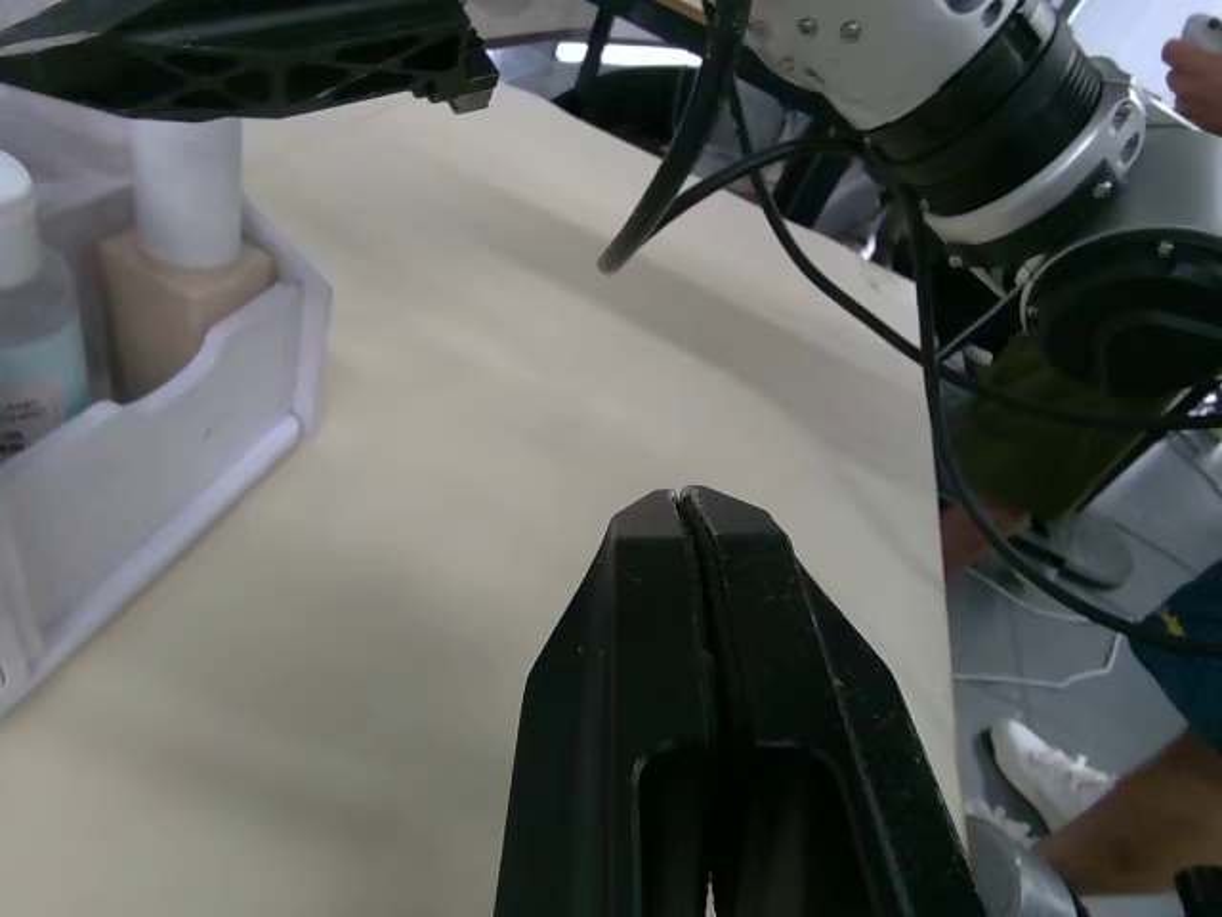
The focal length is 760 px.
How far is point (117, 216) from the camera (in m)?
0.194
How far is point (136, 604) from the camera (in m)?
0.210
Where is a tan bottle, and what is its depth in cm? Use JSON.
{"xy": [180, 272], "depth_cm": 19.7}
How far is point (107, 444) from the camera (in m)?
0.174
